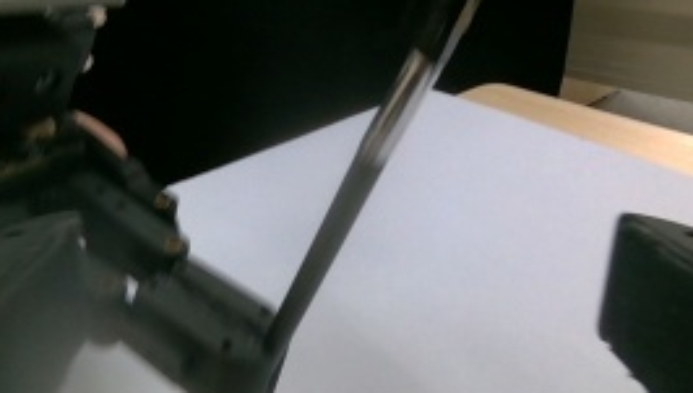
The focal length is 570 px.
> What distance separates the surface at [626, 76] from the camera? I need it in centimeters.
160 cm
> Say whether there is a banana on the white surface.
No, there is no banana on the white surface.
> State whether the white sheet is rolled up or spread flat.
Spread flat.
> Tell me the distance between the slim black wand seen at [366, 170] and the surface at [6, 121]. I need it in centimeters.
12 cm
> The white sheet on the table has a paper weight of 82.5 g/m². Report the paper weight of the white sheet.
The white sheet's paper weight is 82.5 g/m².
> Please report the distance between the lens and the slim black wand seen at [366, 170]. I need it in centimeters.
10 cm
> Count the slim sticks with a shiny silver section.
There is one slim stick with a shiny silver section.
